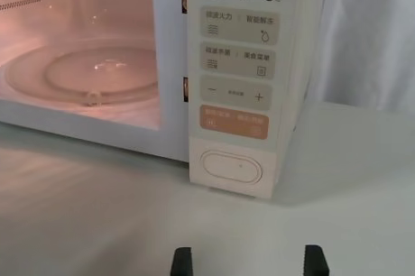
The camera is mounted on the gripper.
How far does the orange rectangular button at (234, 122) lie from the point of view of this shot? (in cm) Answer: 29.5 cm from the camera.
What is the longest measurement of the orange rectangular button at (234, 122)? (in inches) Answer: Maybe 2.3 in.
